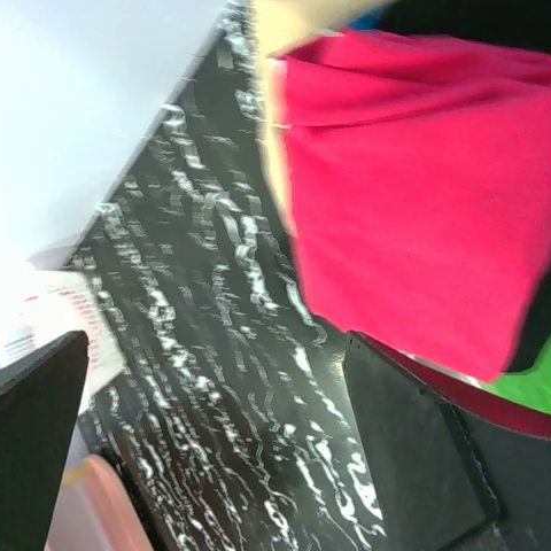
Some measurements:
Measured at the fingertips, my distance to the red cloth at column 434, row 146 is 6.7 in.
